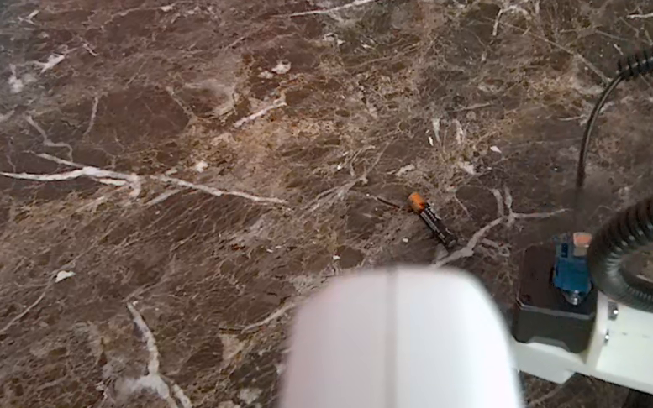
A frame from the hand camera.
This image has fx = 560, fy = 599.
Can you tell how far the surface at (29, 303) is from the camera (inches)? 13.4
Can you tell how far the surface at (389, 1) is from the camera (inches)? 20.5
Tell me the distance between the surface at (99, 57) and the surface at (389, 1). Use inches. 9.5
What is the depth value of the surface at (99, 57) (inches)? 18.1
